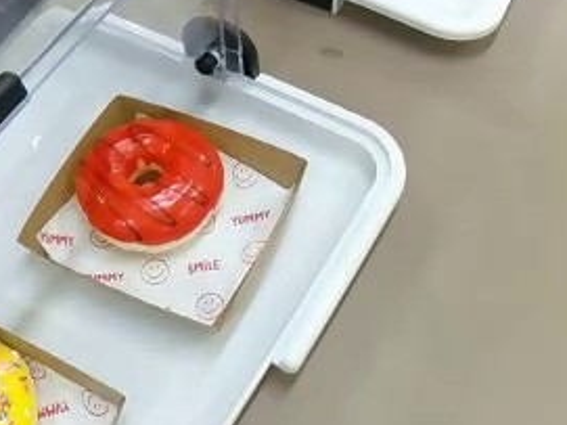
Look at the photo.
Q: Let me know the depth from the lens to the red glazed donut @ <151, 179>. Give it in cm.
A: approx. 49 cm
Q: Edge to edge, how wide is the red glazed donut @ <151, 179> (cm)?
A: approx. 9 cm
